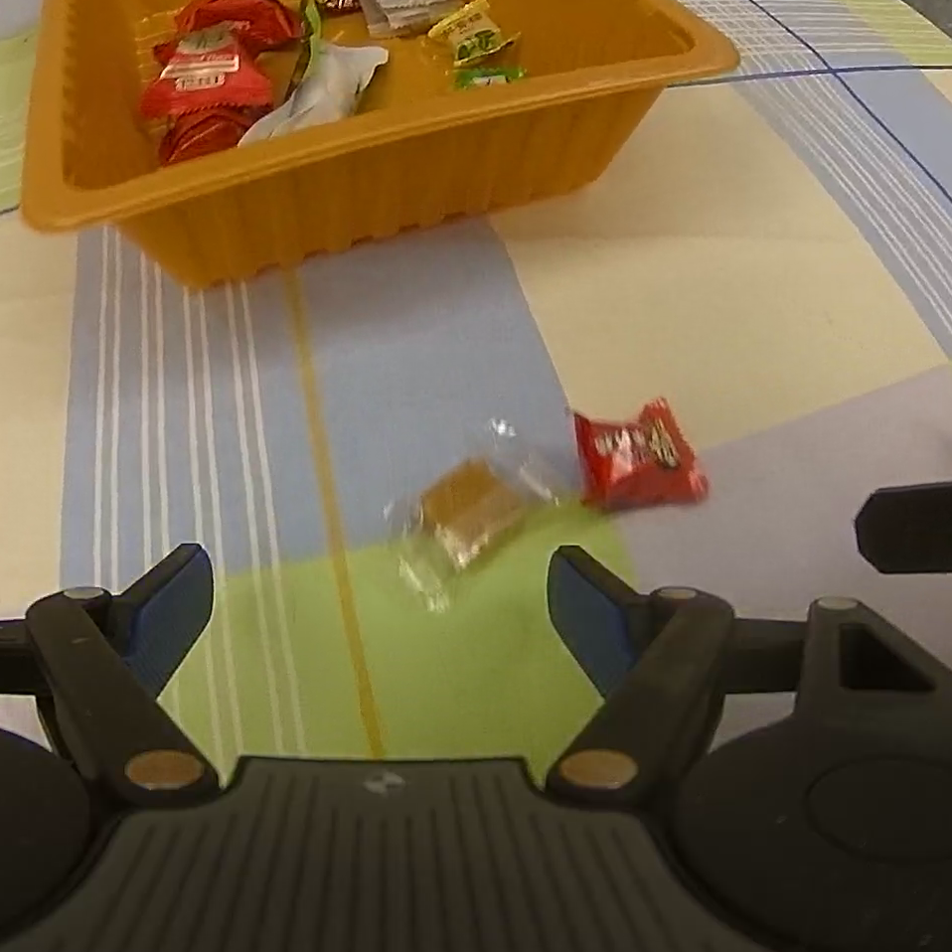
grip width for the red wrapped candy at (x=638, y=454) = 24 millimeters
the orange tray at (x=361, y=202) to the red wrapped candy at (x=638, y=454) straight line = 108 millimeters
